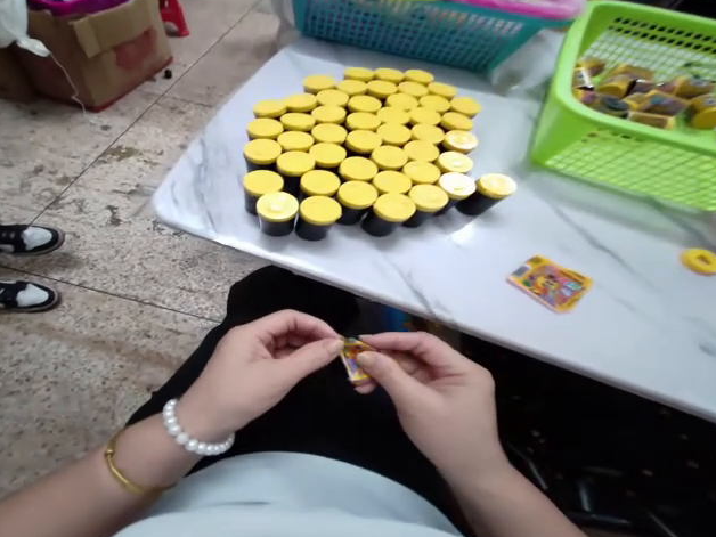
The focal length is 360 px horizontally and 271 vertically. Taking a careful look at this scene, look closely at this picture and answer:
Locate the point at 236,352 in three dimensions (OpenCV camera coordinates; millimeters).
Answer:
(-83, 76, 232)

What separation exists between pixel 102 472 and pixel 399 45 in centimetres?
65.0

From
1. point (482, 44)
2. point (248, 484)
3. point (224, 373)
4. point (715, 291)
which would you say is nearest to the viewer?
point (224, 373)

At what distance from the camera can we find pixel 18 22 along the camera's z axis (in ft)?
2.32

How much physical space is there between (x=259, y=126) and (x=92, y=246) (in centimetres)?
95.6

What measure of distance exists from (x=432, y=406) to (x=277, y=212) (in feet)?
0.67

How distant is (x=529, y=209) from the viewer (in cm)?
38.9

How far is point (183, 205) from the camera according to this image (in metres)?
0.28

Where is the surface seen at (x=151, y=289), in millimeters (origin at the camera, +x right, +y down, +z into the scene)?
(-583, 80, 903)

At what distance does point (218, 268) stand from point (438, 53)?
0.81m

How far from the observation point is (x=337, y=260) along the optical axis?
0.990 feet

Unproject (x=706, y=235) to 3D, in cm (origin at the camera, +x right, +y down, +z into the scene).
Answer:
(33.7, -4.6, 44.6)

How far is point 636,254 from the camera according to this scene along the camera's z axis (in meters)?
0.40

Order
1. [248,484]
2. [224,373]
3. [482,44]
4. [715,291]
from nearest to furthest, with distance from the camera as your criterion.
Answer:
[224,373]
[248,484]
[715,291]
[482,44]

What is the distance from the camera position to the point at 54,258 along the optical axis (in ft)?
2.88

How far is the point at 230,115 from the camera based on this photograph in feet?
1.15

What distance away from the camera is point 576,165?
41.2 cm

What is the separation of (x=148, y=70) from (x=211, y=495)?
5.865 ft

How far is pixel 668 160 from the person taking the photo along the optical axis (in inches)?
14.77

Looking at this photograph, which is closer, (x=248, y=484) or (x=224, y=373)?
(x=224, y=373)

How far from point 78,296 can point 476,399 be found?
3.391 feet
